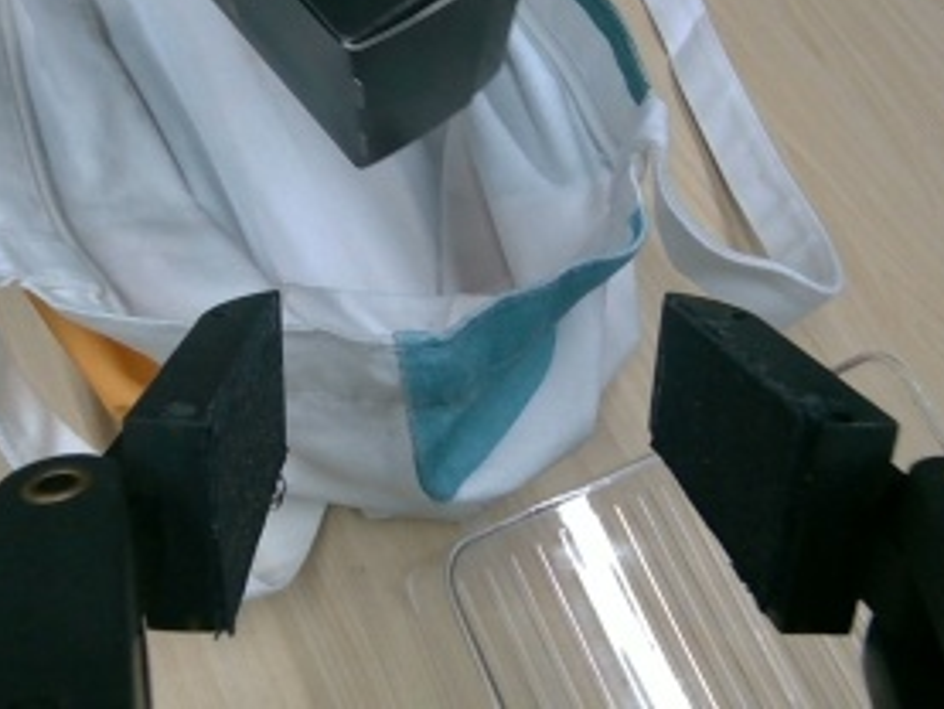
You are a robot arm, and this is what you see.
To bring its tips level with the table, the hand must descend 0.16 m.
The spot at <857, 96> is 0.00 m above the table.
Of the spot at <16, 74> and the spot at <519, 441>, the spot at <16, 74> is lower.
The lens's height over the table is 0.26 m.
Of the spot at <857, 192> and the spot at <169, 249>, the spot at <169, 249> is higher.
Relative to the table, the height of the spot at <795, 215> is 0.03 m.
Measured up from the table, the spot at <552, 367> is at 0.06 m.
